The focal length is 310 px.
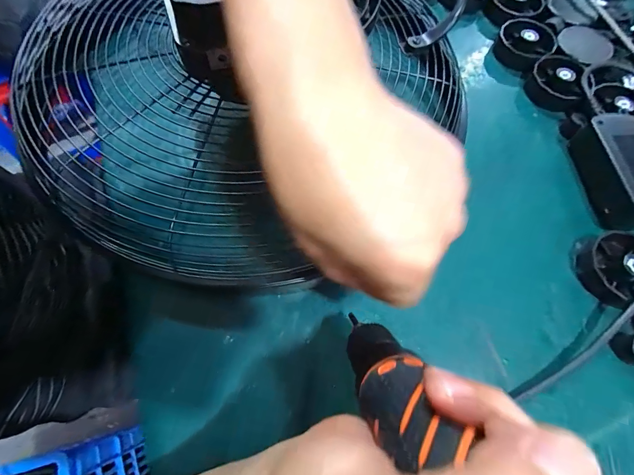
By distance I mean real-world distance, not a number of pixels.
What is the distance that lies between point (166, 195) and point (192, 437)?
213 millimetres

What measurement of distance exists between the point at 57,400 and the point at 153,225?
27.1 centimetres

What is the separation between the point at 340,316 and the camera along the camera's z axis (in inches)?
10.63

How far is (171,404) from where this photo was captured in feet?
0.795

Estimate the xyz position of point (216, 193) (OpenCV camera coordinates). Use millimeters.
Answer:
(-101, -44, 312)

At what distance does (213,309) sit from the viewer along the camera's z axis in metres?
0.271

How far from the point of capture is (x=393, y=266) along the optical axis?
0.418ft

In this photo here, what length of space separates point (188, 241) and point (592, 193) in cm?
40.6

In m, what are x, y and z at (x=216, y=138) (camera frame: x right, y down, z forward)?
(-0.106, -0.105, 0.330)

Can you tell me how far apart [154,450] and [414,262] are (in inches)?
9.45

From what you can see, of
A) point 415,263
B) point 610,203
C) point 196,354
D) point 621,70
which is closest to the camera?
point 415,263

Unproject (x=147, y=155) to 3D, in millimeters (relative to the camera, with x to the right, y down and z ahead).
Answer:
(-177, -86, 325)

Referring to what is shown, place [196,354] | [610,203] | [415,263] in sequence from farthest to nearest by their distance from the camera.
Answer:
[610,203] > [196,354] > [415,263]

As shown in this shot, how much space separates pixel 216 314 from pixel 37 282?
229 millimetres

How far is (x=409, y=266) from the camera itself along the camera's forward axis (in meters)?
0.125

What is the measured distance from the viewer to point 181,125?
33.4 cm

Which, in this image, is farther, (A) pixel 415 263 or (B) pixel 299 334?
(B) pixel 299 334

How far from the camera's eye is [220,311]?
270 millimetres

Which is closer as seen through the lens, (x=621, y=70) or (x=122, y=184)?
(x=122, y=184)

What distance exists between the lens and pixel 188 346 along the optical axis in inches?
10.07

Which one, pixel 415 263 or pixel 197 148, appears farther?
pixel 197 148

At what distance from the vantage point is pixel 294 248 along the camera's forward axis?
1.001 feet

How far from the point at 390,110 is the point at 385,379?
122mm
